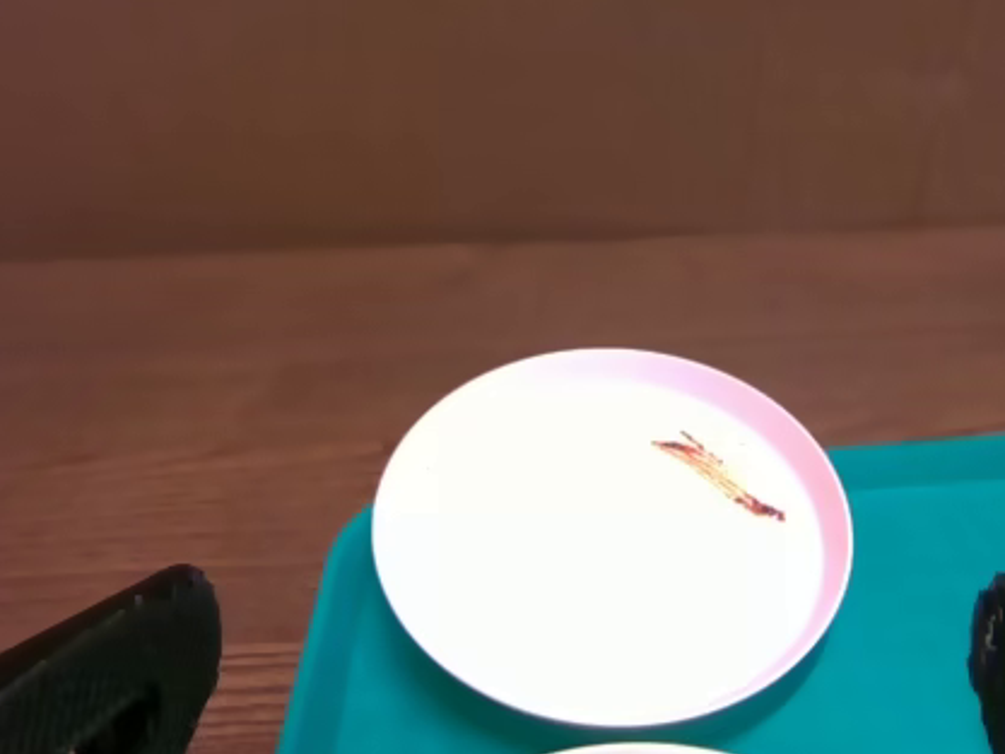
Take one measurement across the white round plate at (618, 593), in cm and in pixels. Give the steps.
Physical size ≈ 18.1 cm
Opposite edges: (374, 538), (849, 538)
Apparent size = 849 - 374 = 475 px
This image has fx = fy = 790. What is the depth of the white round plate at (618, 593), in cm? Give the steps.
Depth = focal length * physical size / apparent size = 790 * 18.1 / 475 = 30.1 cm
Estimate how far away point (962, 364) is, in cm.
45.5
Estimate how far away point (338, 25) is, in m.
0.53
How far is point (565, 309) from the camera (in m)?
0.52
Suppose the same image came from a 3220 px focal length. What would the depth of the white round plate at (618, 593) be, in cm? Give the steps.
Depth = focal length * physical size / apparent size = 3220 * 18.1 / 475 = 122.7 cm
